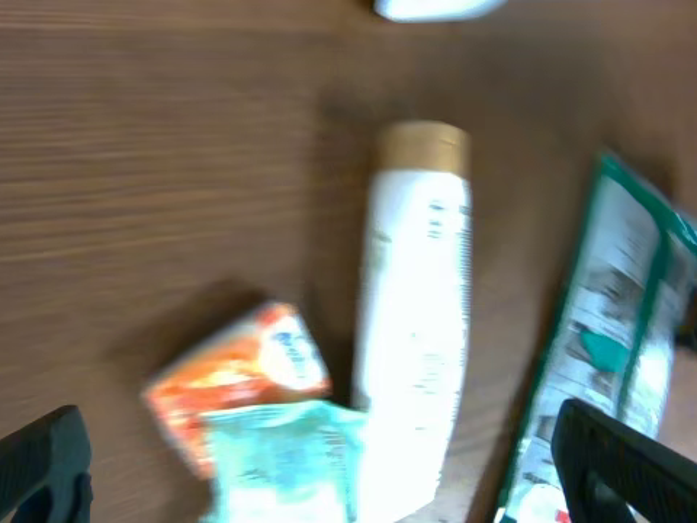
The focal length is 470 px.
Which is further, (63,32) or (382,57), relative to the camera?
(382,57)

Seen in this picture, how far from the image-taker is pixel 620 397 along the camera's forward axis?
347 millimetres

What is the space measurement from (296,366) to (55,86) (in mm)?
174

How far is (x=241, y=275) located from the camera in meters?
0.24

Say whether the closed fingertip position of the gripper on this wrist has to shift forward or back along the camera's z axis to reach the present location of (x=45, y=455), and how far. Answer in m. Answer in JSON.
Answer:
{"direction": "back", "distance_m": 0.017}

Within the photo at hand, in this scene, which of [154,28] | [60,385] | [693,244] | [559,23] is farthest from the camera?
[693,244]

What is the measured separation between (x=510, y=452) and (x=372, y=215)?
7.50 inches

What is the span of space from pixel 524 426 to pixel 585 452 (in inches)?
10.21

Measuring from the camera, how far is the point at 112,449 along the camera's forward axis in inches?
8.41

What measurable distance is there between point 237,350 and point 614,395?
27.9cm

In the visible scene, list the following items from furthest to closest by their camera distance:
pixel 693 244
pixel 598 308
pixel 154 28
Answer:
pixel 693 244
pixel 598 308
pixel 154 28

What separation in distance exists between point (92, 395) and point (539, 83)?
0.35m

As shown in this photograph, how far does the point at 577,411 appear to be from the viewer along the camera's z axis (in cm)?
9.1

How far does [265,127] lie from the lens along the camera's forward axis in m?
0.26

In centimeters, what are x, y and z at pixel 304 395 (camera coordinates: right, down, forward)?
(-2.2, 6.6, 23.1)

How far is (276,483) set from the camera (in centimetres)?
20.4

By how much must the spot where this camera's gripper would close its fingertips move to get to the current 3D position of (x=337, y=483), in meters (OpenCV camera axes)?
(0.001, 0.067, 0.120)

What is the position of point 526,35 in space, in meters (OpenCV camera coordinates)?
(0.128, -0.164, 0.347)

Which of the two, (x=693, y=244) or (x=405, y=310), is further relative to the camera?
(x=693, y=244)

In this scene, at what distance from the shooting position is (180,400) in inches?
8.04

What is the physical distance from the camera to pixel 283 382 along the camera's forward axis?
225 mm

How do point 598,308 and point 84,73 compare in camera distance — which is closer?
point 84,73

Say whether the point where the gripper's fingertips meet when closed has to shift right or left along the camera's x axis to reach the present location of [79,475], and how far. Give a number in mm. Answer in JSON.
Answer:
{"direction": "left", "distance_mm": 47}

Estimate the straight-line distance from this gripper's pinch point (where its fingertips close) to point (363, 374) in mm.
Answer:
154

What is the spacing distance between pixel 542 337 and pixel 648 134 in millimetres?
206

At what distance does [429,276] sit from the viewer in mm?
248

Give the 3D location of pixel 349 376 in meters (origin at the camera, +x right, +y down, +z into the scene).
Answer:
(0.000, 0.066, 0.270)
